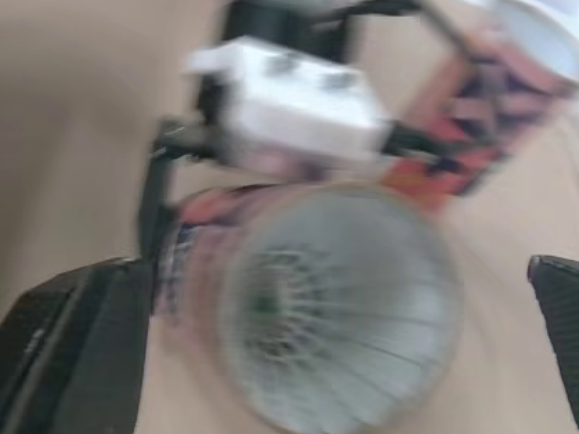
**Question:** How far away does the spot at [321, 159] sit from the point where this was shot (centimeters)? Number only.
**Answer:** 16.6

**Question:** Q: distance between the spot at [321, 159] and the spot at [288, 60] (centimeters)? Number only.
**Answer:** 3.7

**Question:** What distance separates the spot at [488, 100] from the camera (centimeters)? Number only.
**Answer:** 27.9

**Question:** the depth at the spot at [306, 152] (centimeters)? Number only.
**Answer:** 16.4

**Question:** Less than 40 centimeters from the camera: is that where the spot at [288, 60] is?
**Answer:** yep

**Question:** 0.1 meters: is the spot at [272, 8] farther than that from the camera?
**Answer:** yep

